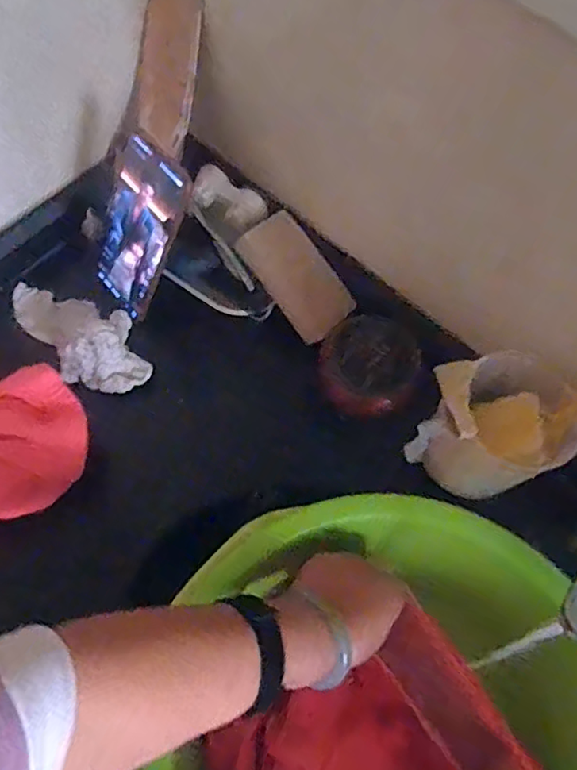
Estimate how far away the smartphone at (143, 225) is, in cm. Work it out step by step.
Edge pixels: (157, 149), (126, 311)
True size across the view ≈ 14.3 cm
Size in pixels = √((157 - 126)² + (311 - 149)²) = 165 px
Focal length ≈ 600 px
Distance from the camera = focal length × true size / size in pixels = 600 × 14.3 / 165 = 52.0 cm
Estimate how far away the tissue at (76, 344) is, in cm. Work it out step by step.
Edge pixels: (17, 324), (150, 363)
True size across the view ≈ 12.5 cm
Size in pixels = √((150 - 17)² + (363 - 324)²) = 139 px
Distance from the camera = focal length × true size / size in pixels = 600 × 12.5 / 139 = 54.0 cm
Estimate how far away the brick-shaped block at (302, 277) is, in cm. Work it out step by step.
Edge pixels: (257, 224), (334, 326)
True size across the view ≈ 11.9 cm
Size in pixels = √((334 - 257)² + (326 - 224)²) = 128 px
Distance from the camera = focal length × true size / size in pixels = 600 × 11.9 / 128 = 55.8 cm
